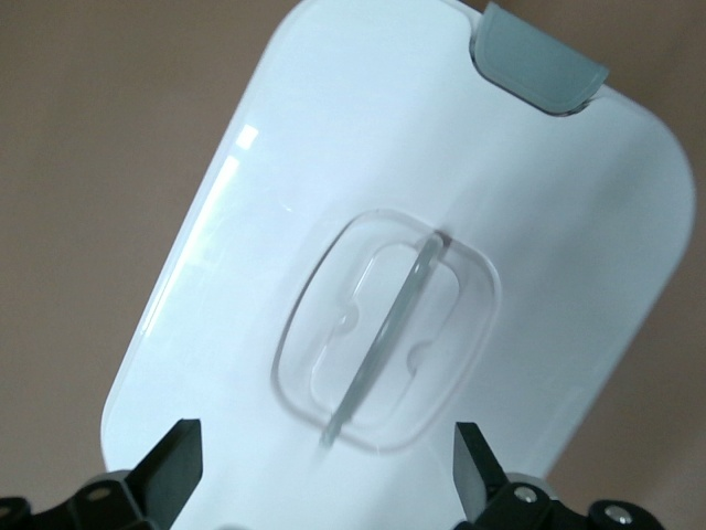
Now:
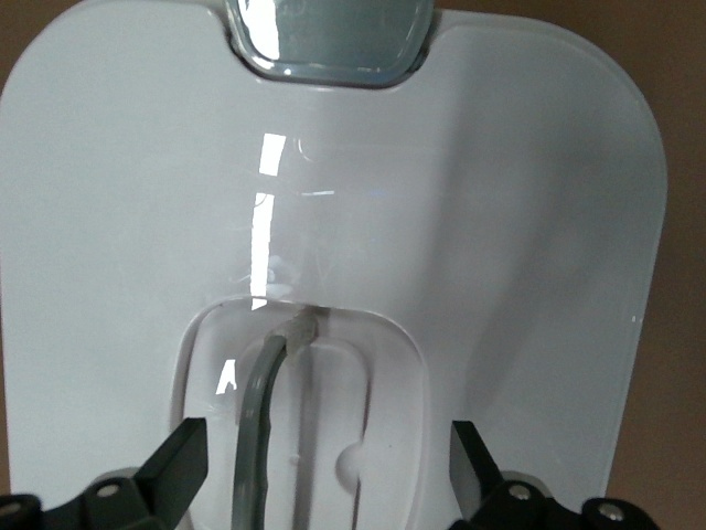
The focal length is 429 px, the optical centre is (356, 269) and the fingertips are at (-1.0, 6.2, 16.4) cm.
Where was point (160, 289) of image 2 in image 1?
[345, 182]
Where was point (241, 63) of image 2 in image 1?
[471, 60]
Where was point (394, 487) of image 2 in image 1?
[439, 381]
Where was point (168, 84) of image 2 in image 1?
[418, 52]
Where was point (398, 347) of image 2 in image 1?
[483, 284]
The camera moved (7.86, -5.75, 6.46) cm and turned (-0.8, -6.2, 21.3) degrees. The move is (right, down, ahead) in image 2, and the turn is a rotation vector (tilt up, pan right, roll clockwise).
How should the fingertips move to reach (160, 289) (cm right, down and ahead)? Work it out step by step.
In image 1: (345, 182)
Lens distortion: small
With the camera's turn undone = (345, 182) rotated by (0.8, 6.2, -21.3) degrees = (358, 177)
Disparity in x = 358 − 160 = 198 px
Pixels from centre = 358 − 356 = 2 px
Depth = (focal length × move right − pixels from centre × move ahead) ÷ disparity = (429 × 7.86 − 2 × 6.46) ÷ 198 = (3371.94 − 12.92) ÷ 198 = 3359.02 ÷ 198 = 17.0 cm
Right of the camera = (x − centre x) × depth ÷ focal length = (160 − 356) × 17.0 ÷ 429 = -7.8 cm
Down from the camera = (y − centre y) × depth ÷ focal length = (289 − 269) × 17.0 ÷ 429 = 0.8 cm
Offset = (right, down, depth) − fingertips = (-7.8, 0.8, 17.0) − (-1.0, 6.2, 16.4) = (-6.8, -5.4, 0.6) cm
Between the fingers? no
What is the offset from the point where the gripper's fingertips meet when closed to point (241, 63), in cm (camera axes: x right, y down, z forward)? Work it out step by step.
In image 1: (471, 60)
Lens distortion: small
With the camera's turn undone = (471, 60) rotated by (0.8, 6.2, -21.3) degrees = (433, 10)
Disparity in x = 433 − 241 = 192 px
Pixels from centre = 433 − 356 = 77 px
Depth = (focal length × move right − pixels from centre × move ahead) ÷ disparity = (429 × 7.86 − 77 × 6.46) ÷ 192 = (3371.94 − 497.42) ÷ 192 = 2874.52 ÷ 192 = 15.0 cm
Right of the camera = (x − centre x) × depth ÷ focal length = (241 − 356) × 15.0 ÷ 429 = -4.0 cm
Down from the camera = (y − centre y) × depth ÷ focal length = (63 − 269) × 15.0 ÷ 429 = -7.2 cm
Offset = (right, down, depth) − fingertips = (-4.0, -7.2, 15.0) − (-1.0, 6.2, 16.4) = (-3.0, -13.4, -1.4) cm
Between the fingers? no
